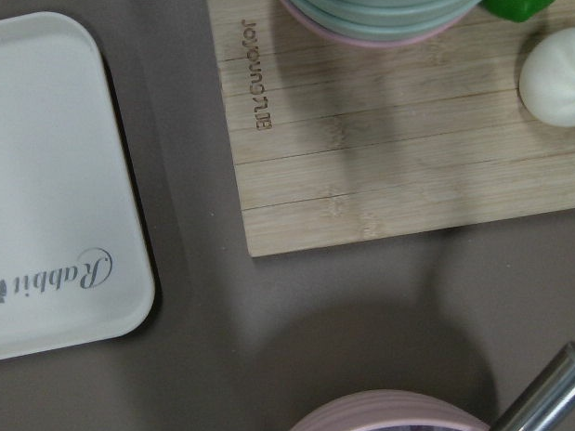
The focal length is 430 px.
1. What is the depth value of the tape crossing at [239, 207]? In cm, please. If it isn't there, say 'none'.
none
2. Could you estimate how far the bamboo board at [364, 151] is from the camera? In cm, please. If it isn't there, say 'none'.
~28.5 cm
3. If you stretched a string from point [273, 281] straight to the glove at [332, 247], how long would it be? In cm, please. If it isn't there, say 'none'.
none
4. Straight-line distance, point [228, 109] to point [492, 79]? In cm, please.
~17.4 cm
5. Need depth of point [373, 159] from the camera. In cm, please.
~28.6 cm
